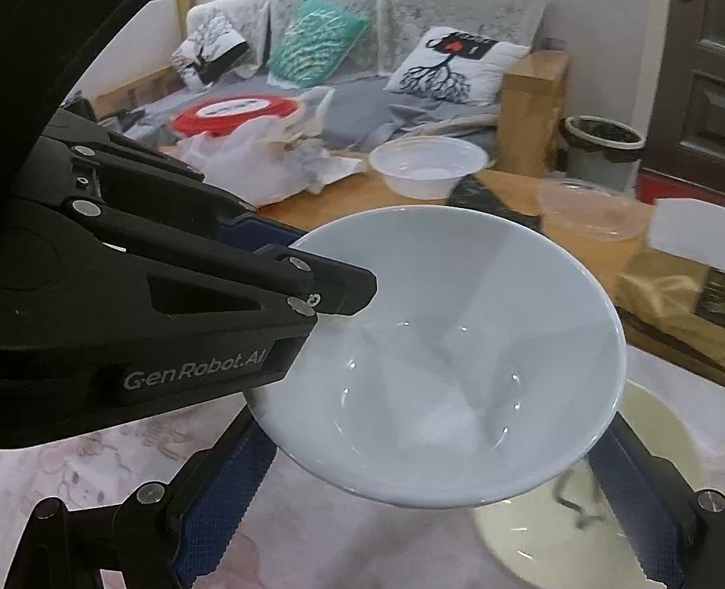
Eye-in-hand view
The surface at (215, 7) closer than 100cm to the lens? no
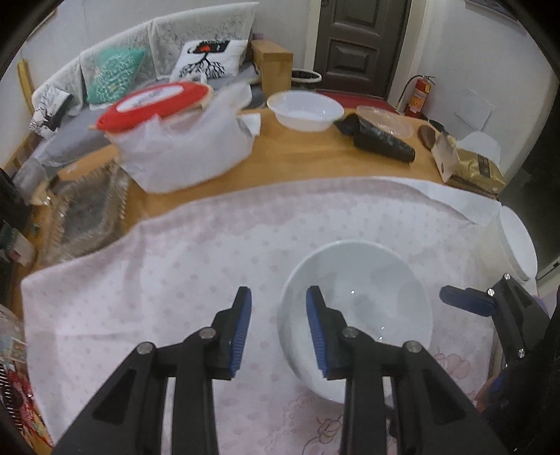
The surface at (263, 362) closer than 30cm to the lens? yes
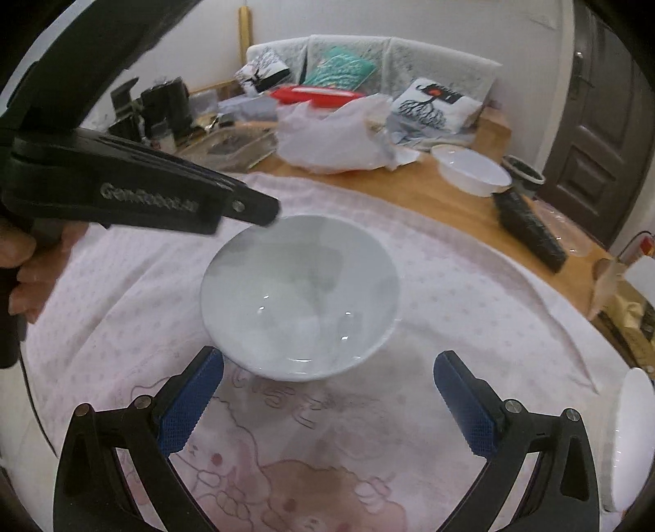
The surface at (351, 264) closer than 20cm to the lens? yes
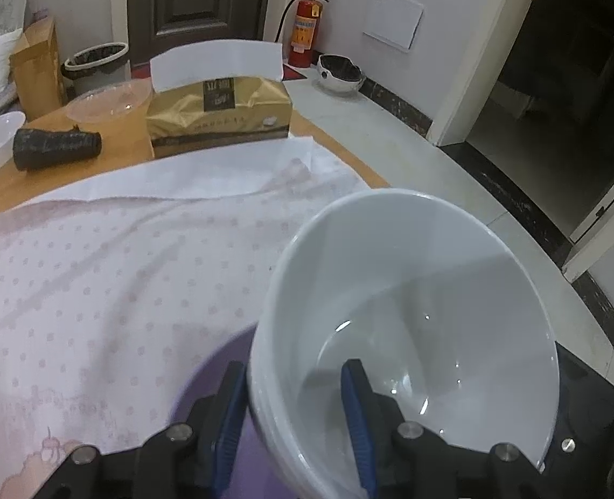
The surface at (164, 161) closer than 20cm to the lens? no
